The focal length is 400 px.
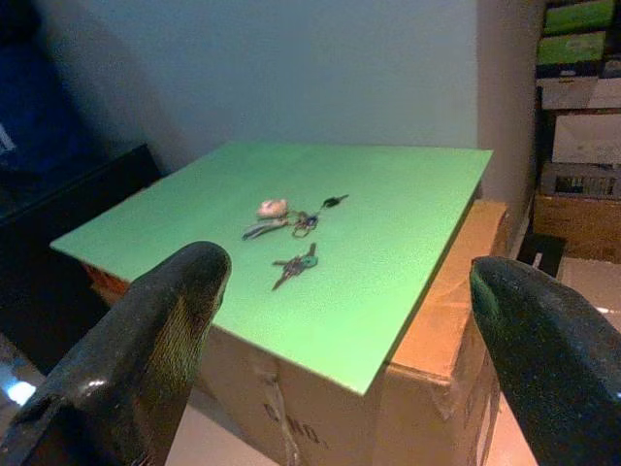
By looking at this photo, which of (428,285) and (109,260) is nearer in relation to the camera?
(428,285)

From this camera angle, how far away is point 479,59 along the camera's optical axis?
0.55 metres

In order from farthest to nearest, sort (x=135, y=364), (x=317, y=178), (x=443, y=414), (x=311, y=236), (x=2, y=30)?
1. (x=2, y=30)
2. (x=317, y=178)
3. (x=311, y=236)
4. (x=443, y=414)
5. (x=135, y=364)

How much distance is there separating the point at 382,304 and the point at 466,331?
0.09 m

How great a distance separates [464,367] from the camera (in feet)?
1.26

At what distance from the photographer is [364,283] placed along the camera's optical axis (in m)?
0.42

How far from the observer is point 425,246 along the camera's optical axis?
0.45 metres

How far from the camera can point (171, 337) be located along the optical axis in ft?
0.23

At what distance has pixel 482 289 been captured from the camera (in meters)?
0.09

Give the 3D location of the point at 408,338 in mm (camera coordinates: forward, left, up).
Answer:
(389, -92, -102)

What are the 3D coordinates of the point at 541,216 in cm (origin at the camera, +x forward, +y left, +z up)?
(101.1, -58.2, 4.8)

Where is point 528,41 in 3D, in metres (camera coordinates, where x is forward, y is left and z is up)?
(0.783, -0.425, 0.386)

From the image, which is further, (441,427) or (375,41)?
(375,41)

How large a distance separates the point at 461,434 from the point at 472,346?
0.10 m

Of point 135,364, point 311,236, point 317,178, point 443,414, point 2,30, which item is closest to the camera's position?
point 135,364

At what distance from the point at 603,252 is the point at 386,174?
0.73 metres

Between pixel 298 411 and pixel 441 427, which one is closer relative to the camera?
pixel 441 427

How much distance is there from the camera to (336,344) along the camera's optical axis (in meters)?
0.36

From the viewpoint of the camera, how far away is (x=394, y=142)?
0.68 meters

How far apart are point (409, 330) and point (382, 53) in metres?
0.42

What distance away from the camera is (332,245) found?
19.11 inches

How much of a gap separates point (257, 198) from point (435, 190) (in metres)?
0.27

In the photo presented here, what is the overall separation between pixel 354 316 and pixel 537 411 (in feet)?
1.03
